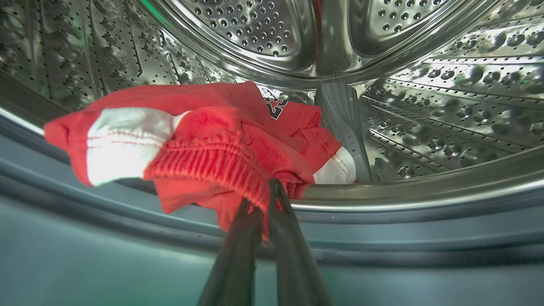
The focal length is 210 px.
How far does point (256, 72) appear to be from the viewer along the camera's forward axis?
38.8cm

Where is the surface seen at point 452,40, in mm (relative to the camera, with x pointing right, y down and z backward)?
(236, -140, -255)

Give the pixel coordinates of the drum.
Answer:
[446, 106]

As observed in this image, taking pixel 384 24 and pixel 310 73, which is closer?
pixel 384 24

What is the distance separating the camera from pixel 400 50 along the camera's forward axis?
0.299 meters

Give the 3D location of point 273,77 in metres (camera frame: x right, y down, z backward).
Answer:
(0.006, -0.133, -0.389)

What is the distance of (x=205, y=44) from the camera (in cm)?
35.2

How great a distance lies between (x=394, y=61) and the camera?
0.307 meters

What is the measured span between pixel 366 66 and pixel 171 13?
0.318 meters

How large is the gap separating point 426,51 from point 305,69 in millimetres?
179

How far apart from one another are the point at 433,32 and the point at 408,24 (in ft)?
0.112

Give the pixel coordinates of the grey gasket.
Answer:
(127, 221)

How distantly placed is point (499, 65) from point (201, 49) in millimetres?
394

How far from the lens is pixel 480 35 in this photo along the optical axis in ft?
0.752

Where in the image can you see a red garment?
(200, 144)

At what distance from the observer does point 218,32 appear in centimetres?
35.1

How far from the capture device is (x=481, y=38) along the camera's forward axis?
226 mm

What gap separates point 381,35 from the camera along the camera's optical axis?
0.984 ft
